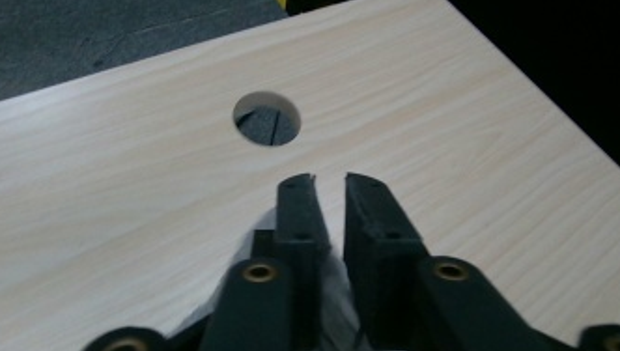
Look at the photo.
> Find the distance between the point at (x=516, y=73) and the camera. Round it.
About 40 centimetres
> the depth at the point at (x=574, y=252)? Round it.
About 31 centimetres
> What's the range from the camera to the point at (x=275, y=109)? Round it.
About 32 centimetres
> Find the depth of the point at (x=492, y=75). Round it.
About 39 centimetres
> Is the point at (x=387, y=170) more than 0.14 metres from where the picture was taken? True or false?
True
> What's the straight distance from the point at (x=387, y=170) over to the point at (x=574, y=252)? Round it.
About 15 centimetres
